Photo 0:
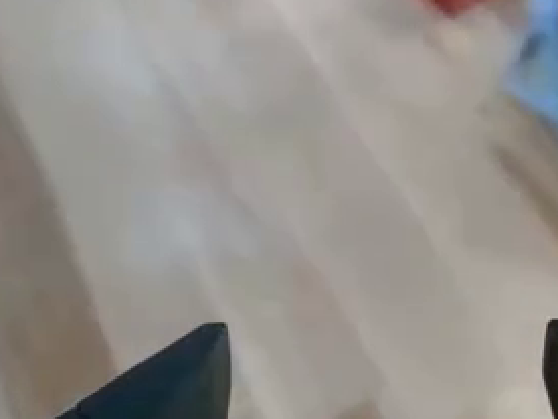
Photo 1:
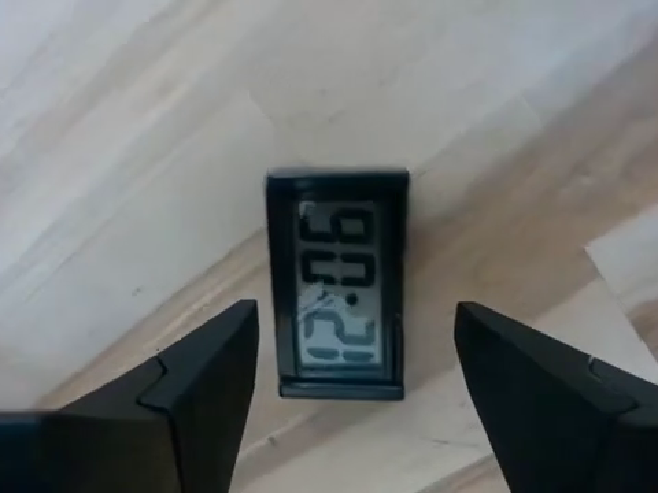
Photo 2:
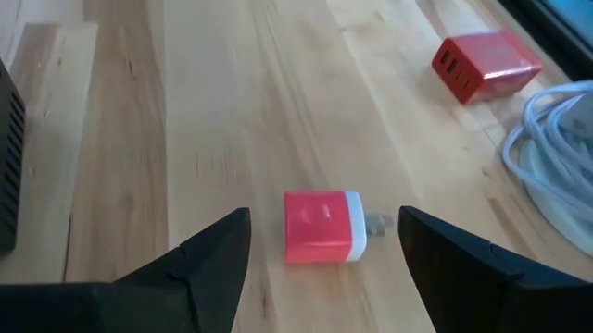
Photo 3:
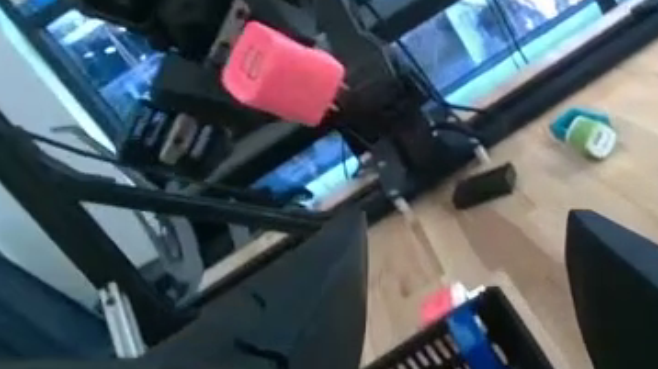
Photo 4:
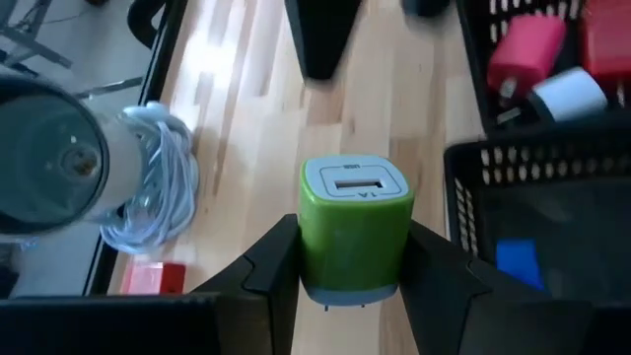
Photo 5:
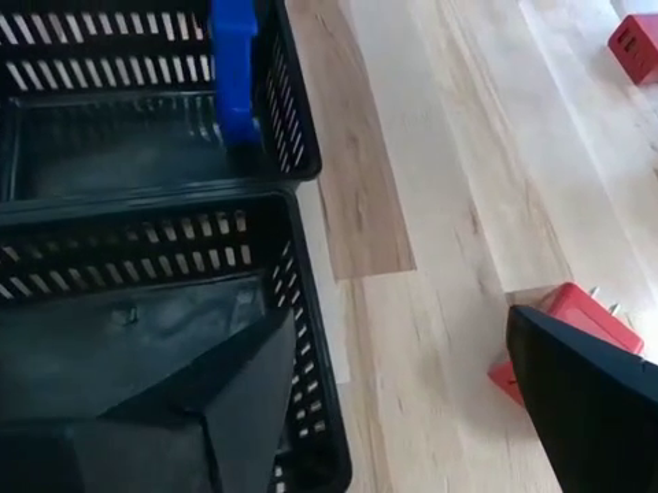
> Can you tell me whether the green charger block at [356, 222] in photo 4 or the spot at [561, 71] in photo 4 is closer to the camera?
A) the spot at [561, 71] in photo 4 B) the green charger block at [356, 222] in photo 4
B)
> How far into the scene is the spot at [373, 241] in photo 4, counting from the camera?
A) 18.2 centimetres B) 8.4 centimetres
B)
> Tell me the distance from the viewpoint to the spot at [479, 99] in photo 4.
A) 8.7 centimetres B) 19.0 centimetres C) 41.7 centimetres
B)
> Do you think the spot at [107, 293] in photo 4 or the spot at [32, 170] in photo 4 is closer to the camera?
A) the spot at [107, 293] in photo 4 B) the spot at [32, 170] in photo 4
B)
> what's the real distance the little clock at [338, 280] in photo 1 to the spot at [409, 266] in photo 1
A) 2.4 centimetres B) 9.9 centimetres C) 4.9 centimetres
A)
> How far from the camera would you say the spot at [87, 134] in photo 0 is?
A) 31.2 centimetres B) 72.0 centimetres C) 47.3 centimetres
A)
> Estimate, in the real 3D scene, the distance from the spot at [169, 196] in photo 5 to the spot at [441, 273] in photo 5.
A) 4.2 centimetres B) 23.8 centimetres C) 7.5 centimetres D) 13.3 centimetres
D)
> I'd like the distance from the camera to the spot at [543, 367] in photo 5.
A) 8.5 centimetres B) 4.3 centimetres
A)
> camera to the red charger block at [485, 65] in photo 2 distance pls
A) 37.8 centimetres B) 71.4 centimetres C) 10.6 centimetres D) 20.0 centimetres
D)
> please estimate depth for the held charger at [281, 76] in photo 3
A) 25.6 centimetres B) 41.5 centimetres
A)
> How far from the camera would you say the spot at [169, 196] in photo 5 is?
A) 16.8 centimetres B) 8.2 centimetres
A)
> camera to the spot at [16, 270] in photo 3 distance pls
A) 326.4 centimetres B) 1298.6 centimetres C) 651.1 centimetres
A)
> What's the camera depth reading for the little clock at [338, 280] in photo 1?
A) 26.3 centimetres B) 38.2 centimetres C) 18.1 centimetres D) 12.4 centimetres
D)
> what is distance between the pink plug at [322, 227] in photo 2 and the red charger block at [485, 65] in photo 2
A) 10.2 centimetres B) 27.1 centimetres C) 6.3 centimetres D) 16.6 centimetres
D)
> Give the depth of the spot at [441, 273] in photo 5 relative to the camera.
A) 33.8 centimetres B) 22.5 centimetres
B)
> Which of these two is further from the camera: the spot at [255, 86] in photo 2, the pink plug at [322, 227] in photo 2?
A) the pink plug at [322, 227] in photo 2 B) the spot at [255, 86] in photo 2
B)
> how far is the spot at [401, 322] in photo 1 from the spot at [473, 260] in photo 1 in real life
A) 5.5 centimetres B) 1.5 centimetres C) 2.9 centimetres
C)
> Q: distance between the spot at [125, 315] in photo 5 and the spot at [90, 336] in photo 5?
1.5 centimetres
